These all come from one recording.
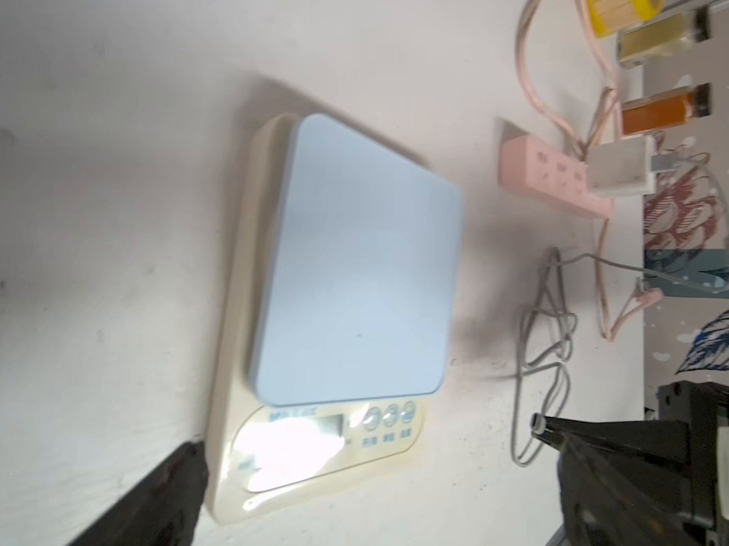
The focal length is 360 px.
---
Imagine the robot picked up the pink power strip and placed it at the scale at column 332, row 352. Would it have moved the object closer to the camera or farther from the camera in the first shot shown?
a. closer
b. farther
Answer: a.
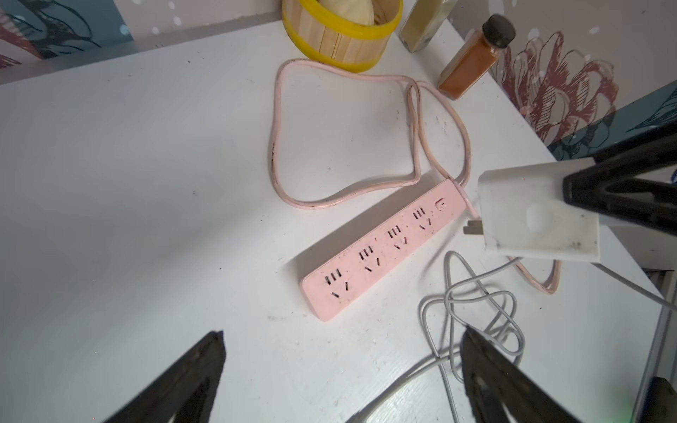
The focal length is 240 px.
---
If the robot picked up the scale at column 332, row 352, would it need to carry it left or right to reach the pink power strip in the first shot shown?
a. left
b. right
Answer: b.
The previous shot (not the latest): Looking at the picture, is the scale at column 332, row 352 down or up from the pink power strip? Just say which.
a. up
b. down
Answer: b.
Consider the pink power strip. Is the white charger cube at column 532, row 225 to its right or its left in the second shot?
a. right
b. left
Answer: a.
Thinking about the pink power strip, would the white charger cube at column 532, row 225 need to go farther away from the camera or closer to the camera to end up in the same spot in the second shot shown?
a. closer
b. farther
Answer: b.
